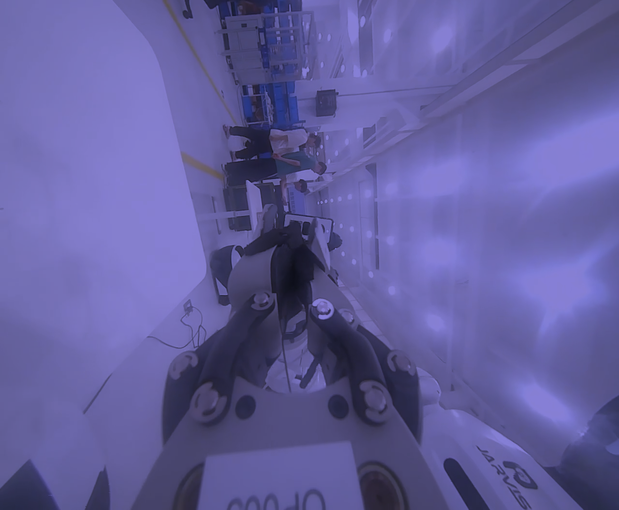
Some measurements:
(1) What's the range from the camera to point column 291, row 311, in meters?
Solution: 0.12 m
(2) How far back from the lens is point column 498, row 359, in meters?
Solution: 3.54 m
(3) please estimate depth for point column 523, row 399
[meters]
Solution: 3.25 m
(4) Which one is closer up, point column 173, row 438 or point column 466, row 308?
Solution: point column 173, row 438
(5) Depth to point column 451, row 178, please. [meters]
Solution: 4.24 m
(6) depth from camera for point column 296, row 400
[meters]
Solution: 0.06 m
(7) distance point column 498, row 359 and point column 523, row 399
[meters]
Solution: 0.55 m
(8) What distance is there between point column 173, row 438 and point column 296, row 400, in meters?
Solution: 0.03 m
